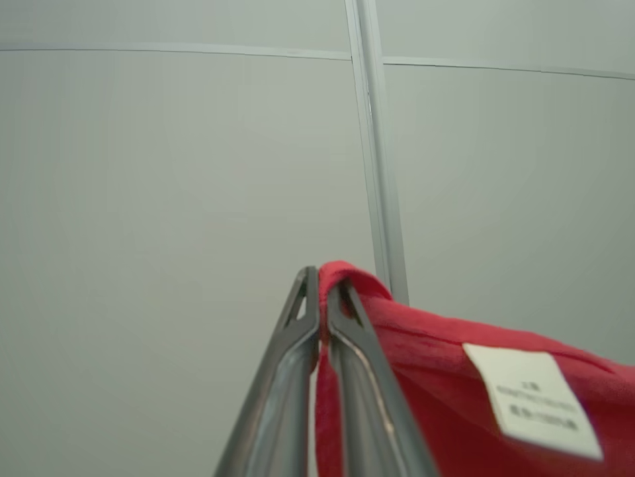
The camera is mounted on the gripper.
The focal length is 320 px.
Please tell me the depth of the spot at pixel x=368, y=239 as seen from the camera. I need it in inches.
27.8
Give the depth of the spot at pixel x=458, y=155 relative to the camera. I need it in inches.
30.5
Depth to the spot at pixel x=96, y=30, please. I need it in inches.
24.0
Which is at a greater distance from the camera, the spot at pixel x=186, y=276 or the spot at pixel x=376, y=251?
spot at pixel x=376, y=251
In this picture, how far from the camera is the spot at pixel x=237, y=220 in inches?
25.3
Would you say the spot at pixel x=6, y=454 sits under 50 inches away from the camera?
Yes.
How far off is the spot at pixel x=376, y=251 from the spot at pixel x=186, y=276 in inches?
15.3
